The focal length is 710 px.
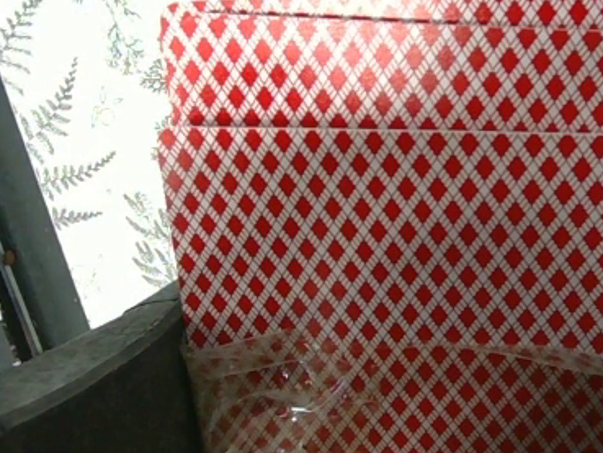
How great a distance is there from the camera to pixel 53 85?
12.66 inches

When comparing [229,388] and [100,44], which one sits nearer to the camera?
[229,388]

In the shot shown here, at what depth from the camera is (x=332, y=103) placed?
0.09 metres

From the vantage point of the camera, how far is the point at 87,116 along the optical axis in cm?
32.4

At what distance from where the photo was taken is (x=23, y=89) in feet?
1.06

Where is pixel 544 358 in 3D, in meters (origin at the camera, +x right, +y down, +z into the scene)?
(0.034, 0.018, 0.096)

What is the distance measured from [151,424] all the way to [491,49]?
0.209 feet

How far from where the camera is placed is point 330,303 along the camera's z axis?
9.9 centimetres

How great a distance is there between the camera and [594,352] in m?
0.09

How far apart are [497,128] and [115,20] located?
0.26 metres

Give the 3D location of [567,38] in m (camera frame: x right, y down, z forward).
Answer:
(0.033, -0.023, 0.083)

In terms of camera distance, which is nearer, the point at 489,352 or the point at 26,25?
the point at 489,352

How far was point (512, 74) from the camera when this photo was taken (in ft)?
0.28

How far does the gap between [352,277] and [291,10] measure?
0.04m

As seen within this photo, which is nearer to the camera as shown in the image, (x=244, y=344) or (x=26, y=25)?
(x=244, y=344)

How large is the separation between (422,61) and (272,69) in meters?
0.02

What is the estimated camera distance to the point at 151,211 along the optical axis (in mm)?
331

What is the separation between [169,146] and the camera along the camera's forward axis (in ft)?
0.32

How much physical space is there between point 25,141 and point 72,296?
0.241 ft

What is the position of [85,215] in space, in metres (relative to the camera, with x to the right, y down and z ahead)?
(-0.095, -0.006, 0.334)

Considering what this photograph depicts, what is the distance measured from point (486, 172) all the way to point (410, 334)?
25mm
